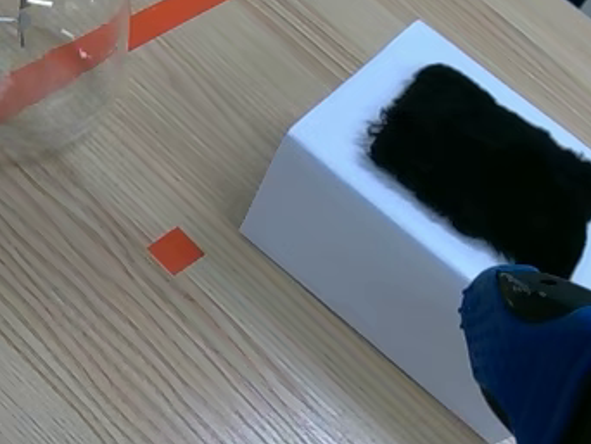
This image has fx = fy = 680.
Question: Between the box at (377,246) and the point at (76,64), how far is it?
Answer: approx. 0.143 metres

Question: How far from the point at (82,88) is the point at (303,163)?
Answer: approx. 0.101 metres

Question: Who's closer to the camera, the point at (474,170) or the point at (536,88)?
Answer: the point at (474,170)

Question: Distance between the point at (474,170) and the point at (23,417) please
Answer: approx. 0.202 metres

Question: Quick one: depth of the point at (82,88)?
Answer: approx. 0.287 metres

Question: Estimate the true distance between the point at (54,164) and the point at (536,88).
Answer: approx. 0.318 metres

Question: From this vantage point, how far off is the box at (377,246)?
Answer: approx. 0.273 metres

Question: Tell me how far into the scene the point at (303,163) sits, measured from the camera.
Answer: approx. 0.270 metres

